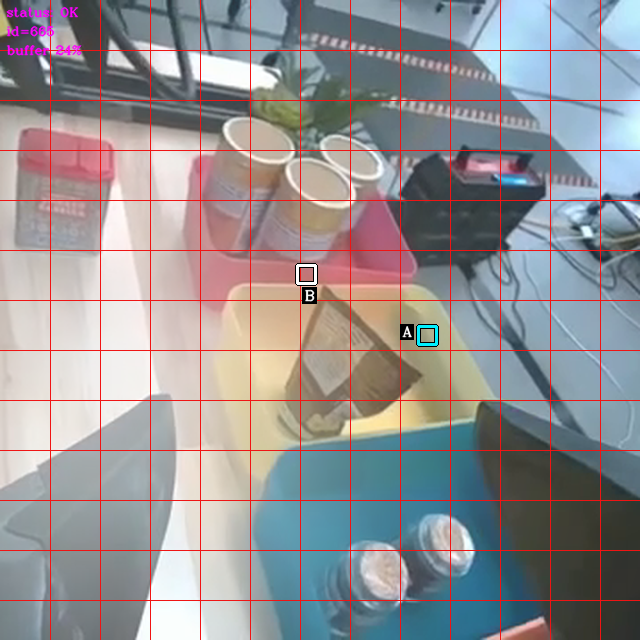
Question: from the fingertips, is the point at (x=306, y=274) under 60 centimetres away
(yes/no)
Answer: Yes.

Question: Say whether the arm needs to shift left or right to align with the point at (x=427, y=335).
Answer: Right.

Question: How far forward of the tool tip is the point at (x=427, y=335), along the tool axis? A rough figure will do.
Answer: Around 37 centimetres.

